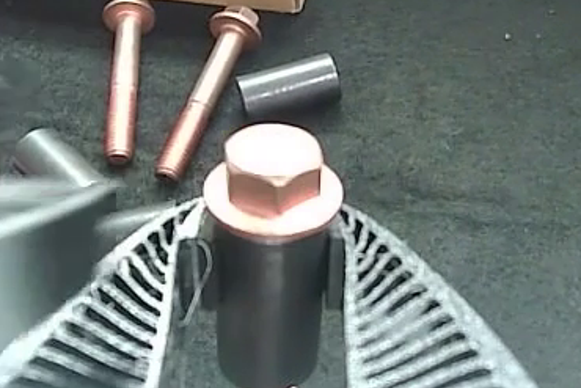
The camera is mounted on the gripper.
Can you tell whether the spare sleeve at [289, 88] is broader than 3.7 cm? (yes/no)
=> no
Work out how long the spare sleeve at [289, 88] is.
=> It comes to about 3.6 cm.
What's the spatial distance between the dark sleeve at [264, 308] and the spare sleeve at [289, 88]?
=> Just about 14.5 cm.
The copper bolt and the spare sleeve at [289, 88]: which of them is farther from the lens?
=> The spare sleeve is further away.
